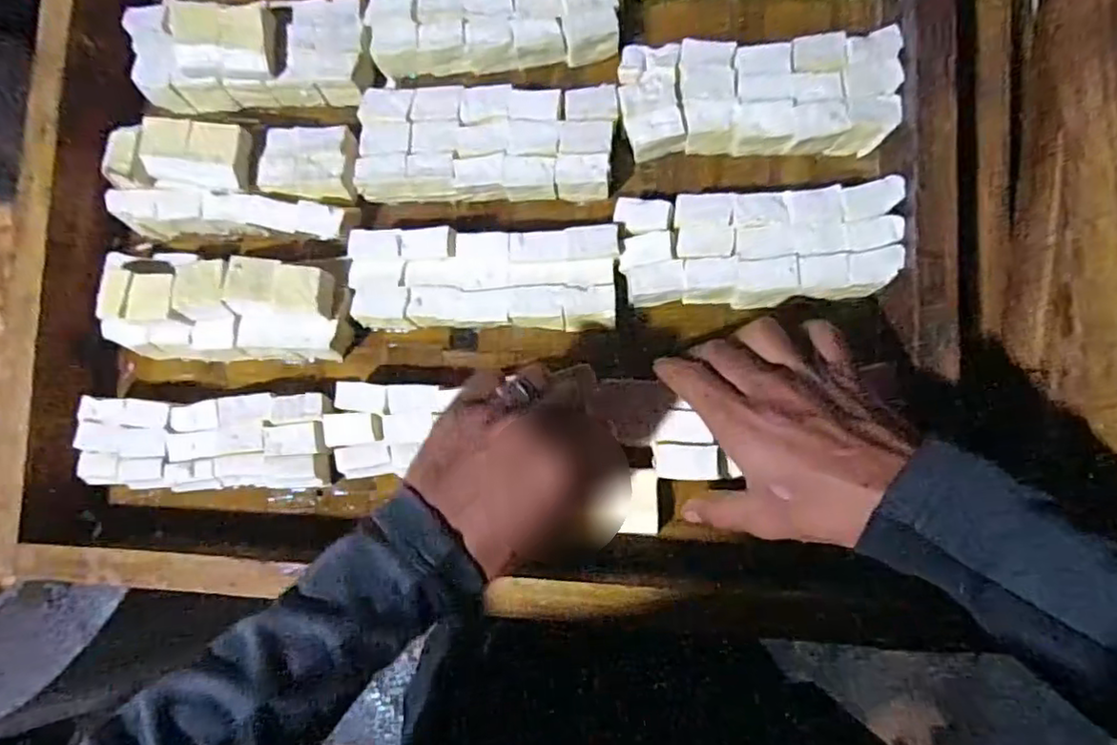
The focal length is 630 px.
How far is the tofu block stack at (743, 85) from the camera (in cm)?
40.7
